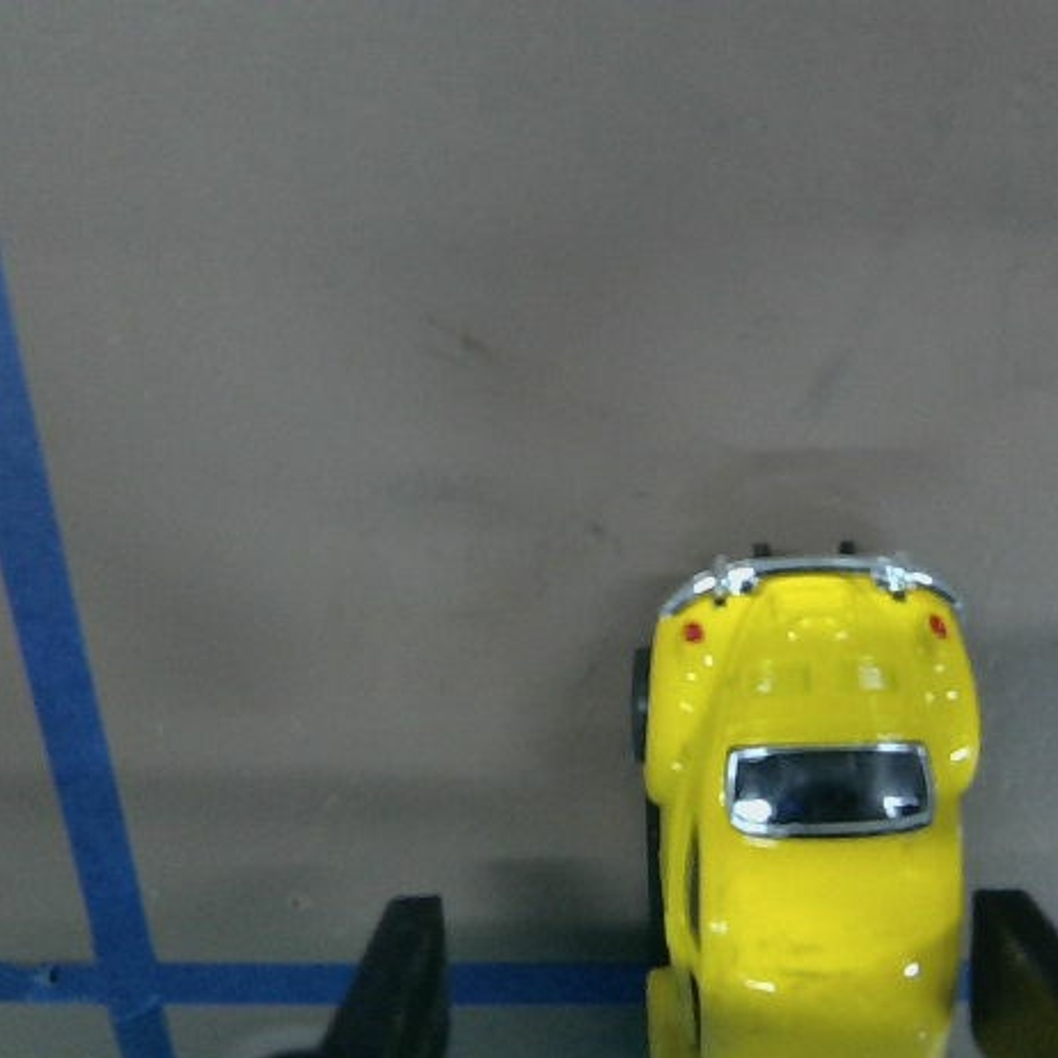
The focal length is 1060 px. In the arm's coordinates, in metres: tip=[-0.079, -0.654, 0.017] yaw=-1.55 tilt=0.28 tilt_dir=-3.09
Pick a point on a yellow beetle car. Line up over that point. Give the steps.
Yellow beetle car: at (807, 727)
Where the gripper would land: (706, 940)
Offset right in the picture ≈ 0.011 m
Offset up in the picture ≈ 0.046 m
Picture right, in the arm's axes = (cos(yaw), sin(yaw)) = (cos(-1.55), sin(-1.55)) = (0.021, -1.000)
Picture up, in the arm's axes = (-sin(yaw), cos(yaw)) = (1.000, 0.021)
Move = offset right × picture right + offset up × picture up = 0.011 × (0.021, -1.000) + 0.046 × (1.000, 0.021) = (0.046, -0.010) m
Target = tip + move = (-0.079, -0.654) + (0.046, -0.010) = (-0.033, -0.664) m
Length of the move = √(0.046² + (-0.010)²) = 0.047 m
Lined up before the move (within 0.02 m)? 0.047 ≥ 0.02, so no
